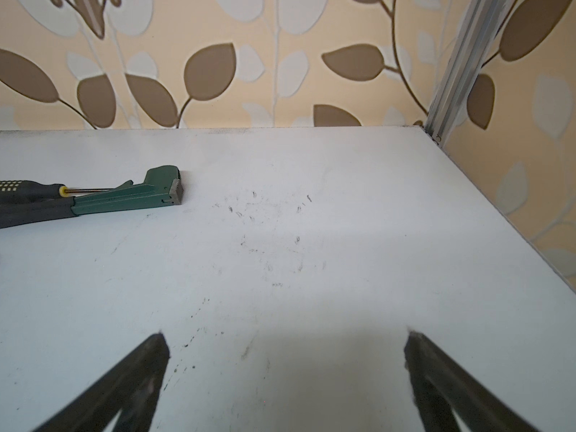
In the camera image, which side of the pipe wrench at [126, 200] is the gripper on: left or right?
Options: left | right

right

hey, is the screwdriver at [13, 189] to the right of the gripper right now?
Options: Yes | No

No

